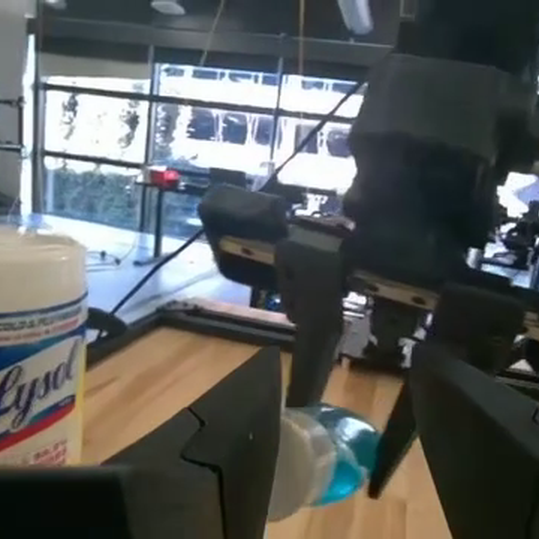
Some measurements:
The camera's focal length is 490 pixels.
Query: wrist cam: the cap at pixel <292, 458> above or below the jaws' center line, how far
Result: Down by 1.7 cm
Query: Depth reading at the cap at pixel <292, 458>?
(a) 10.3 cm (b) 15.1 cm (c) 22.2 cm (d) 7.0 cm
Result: a
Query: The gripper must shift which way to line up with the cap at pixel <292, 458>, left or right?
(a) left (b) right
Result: a
